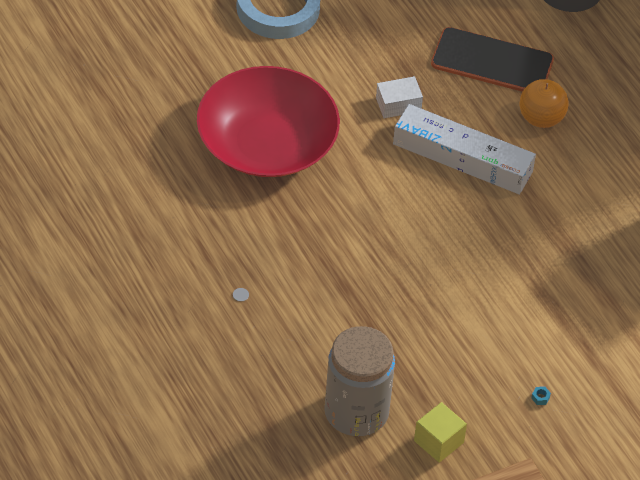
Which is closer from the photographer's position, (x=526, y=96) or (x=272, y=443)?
(x=272, y=443)

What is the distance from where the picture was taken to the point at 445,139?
11.444ft

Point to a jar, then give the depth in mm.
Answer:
[359,381], 3166 mm

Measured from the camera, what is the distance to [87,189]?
136.23 inches

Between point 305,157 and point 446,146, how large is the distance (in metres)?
0.176

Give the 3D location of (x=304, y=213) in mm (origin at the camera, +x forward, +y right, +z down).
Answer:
(3453, -19, -33)

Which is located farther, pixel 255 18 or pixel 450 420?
pixel 255 18

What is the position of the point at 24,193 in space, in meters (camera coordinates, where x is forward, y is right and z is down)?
(3.452, -0.363, -0.057)

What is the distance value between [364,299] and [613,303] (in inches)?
11.84

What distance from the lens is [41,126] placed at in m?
3.518

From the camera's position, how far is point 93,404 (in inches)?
128.56

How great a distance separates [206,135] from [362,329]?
1.360 ft

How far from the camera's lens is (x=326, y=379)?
10.833ft

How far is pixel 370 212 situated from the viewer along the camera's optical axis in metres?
3.458

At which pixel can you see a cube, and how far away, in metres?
(440, 432), 3.214 metres

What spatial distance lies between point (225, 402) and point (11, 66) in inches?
22.91

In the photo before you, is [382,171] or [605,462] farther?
[382,171]

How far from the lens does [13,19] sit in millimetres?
3626

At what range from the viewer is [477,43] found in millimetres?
3626
